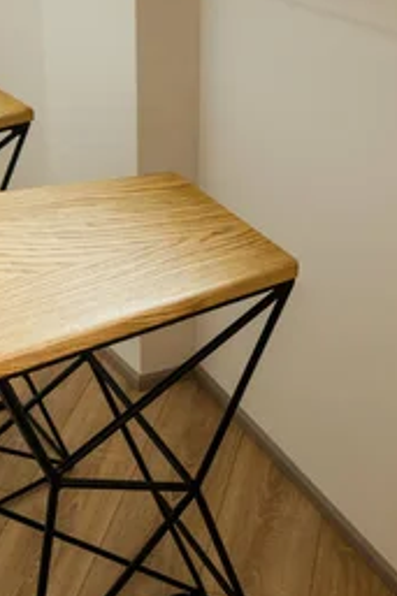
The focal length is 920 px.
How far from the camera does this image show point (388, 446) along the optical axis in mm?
1509

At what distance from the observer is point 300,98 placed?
1524mm

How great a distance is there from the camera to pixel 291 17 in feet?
4.92

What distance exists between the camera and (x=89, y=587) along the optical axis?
1545 mm

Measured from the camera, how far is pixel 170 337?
2017 mm

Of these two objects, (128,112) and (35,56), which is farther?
(35,56)

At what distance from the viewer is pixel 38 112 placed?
7.75 feet

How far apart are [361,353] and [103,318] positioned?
2.35ft

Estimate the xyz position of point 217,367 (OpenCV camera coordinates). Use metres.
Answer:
(0.04, 0.15, 2.00)

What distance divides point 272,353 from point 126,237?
0.74 m

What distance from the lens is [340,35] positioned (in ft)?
4.61

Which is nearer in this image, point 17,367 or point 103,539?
point 17,367

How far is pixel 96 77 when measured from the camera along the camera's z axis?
1846 mm

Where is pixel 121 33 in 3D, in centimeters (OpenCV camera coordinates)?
(-15, -50, 172)

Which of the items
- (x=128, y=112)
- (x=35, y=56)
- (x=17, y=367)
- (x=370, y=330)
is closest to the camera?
(x=17, y=367)

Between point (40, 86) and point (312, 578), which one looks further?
point (40, 86)

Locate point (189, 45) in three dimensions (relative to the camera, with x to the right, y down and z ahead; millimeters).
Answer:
(-18, -486, 1744)

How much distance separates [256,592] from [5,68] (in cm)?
157

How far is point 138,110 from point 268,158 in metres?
0.28

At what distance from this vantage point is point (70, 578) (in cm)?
156

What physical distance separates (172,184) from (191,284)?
31 cm

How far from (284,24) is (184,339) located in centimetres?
78

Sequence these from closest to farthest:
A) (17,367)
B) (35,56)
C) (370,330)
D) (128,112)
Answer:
(17,367) → (370,330) → (128,112) → (35,56)
